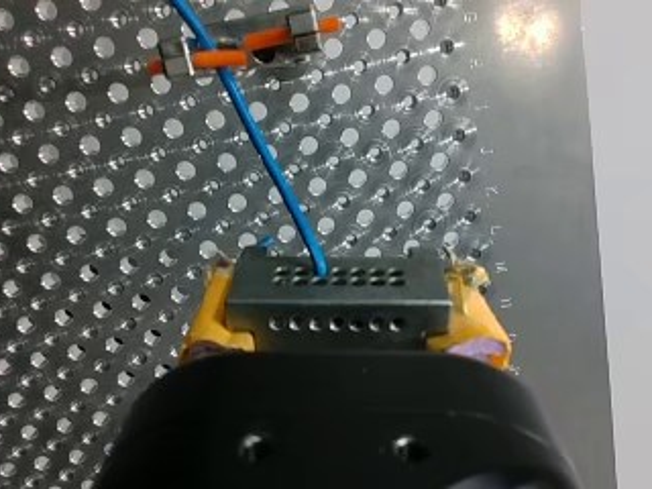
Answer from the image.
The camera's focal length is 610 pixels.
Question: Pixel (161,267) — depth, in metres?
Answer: About 0.316m

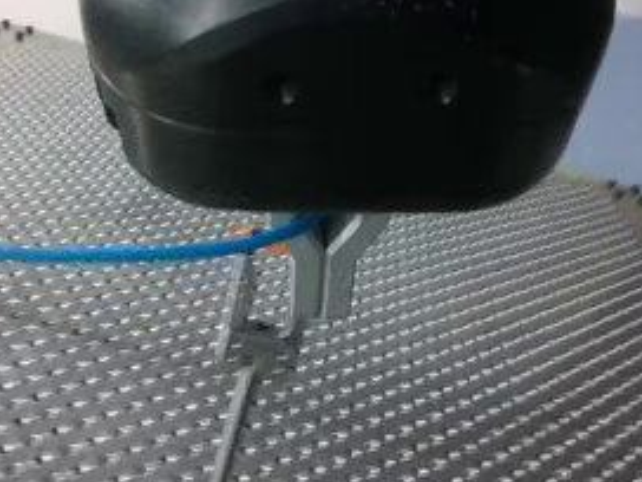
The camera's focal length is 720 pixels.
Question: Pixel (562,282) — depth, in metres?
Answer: About 0.659m

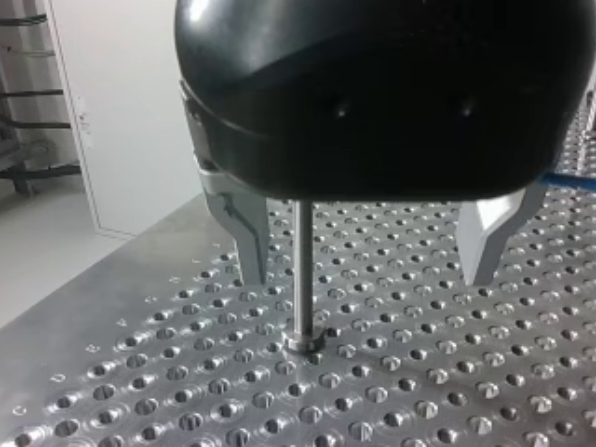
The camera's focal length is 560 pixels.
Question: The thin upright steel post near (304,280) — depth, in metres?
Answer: About 0.238m

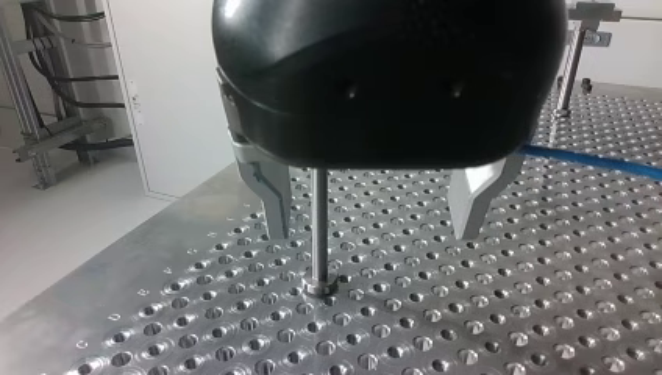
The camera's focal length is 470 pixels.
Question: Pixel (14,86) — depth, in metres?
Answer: About 1.626m

